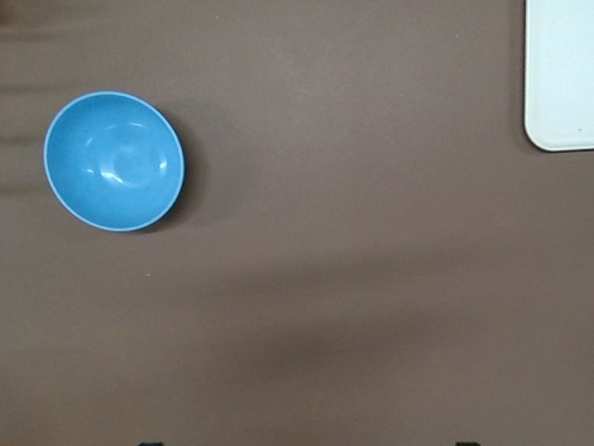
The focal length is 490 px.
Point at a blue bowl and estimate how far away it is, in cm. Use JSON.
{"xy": [113, 152], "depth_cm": 51.6}
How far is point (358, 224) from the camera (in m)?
0.554
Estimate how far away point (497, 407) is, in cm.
60.9
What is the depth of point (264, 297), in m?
0.567
